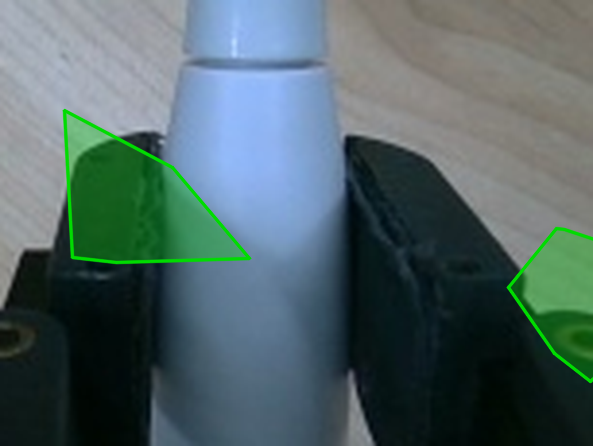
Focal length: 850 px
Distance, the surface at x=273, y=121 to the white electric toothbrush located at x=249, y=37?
9 mm
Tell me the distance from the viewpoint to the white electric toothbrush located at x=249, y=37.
86 mm
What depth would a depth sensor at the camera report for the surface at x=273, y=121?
87 mm
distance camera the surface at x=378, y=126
186 mm
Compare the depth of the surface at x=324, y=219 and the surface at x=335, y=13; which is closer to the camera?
the surface at x=324, y=219
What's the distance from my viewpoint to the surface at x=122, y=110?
184 mm
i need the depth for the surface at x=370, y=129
186 mm
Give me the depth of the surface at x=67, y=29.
189 mm
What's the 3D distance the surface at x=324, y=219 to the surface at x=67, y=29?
121 mm
